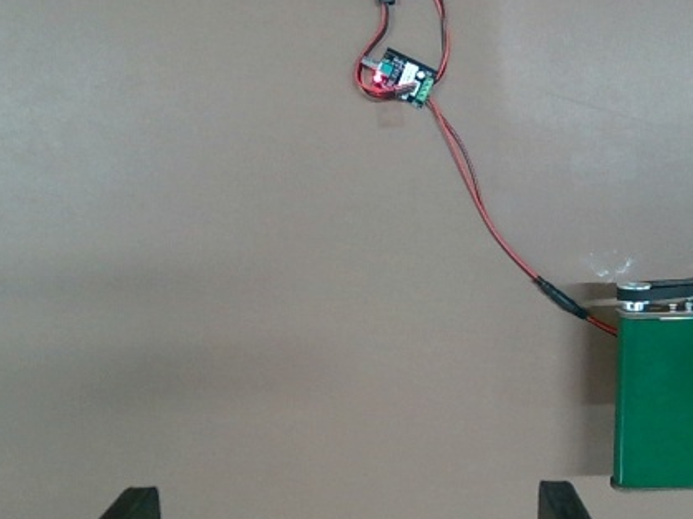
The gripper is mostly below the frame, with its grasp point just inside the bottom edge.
How much up or down, in tool terms, separates the jaws' aim from the small circuit board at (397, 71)?
a: down: 19 cm
b: up: 19 cm
b: up: 19 cm
tcp to the small circuit board along the approach axis, how far
a: 41 cm
b: 61 cm
a: 41 cm
